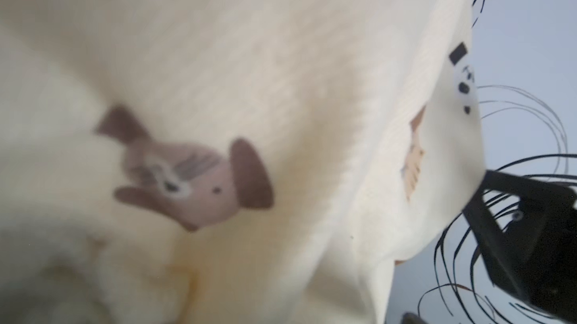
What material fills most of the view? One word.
Fabric
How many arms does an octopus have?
An octopus has eight arms.
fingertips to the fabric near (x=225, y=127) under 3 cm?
No
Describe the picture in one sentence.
A close-up of cream cloth printed with cartoon animal faces, with a black object and thin dark wires at the right against a pale background.
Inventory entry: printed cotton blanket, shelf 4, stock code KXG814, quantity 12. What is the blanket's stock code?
The blanket's stock code is KXG814.
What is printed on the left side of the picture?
It is a brownish-pink cartoon animal face with floppy ears, like a dog.
